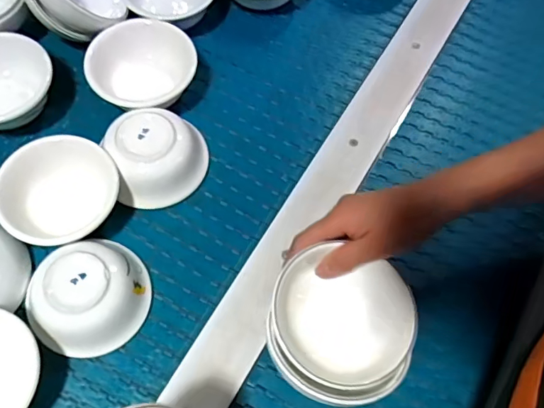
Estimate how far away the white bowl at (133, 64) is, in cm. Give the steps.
Opposite edges: (83, 63), (198, 63)
True span: about 12.4 cm
Span in the image = 198 - 83 = 115 px
Focal length: about 470 px
Distance from the camera = focal length * true span / span in the image = 470 * 12.4 / 115 = 50.7 cm
